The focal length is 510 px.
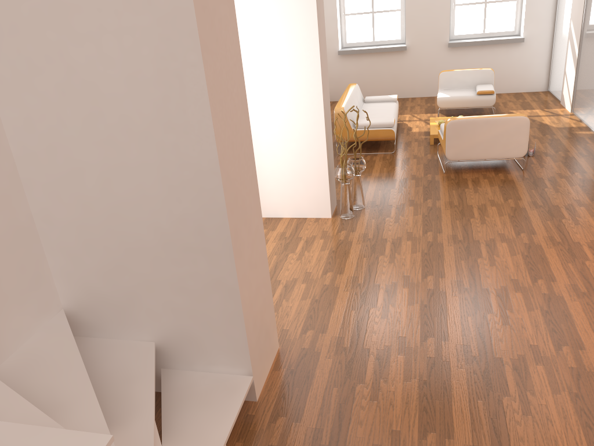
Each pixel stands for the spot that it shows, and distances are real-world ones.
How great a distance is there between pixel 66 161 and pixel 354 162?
313cm

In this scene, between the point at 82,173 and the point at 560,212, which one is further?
the point at 560,212

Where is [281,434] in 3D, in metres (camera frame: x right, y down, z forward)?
(-0.08, 1.12, 2.74)

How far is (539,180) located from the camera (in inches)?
223

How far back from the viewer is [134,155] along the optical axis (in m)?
2.47

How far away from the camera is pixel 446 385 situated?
2952 millimetres

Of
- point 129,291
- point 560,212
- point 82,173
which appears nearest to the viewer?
point 82,173

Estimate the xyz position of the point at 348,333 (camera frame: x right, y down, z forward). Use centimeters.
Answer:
(35, 74, 348)

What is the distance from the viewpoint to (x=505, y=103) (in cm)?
913

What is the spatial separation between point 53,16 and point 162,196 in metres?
0.92

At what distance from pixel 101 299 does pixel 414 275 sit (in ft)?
7.72

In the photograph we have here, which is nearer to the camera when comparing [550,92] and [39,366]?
[39,366]

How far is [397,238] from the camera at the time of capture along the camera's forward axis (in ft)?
15.4

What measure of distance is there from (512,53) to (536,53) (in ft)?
1.36

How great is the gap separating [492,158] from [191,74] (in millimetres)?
4610

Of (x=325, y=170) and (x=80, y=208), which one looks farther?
(x=325, y=170)

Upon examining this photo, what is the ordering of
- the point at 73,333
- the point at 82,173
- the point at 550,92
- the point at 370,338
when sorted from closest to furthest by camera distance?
the point at 82,173
the point at 73,333
the point at 370,338
the point at 550,92

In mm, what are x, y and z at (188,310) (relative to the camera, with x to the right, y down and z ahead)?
(-589, 479, 2801)

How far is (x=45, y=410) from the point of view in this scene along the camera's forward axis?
2243 mm

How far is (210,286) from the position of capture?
8.85 feet

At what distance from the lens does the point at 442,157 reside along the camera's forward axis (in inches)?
265

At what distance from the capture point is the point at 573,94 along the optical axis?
8.04m

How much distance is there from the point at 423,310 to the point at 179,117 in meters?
2.23
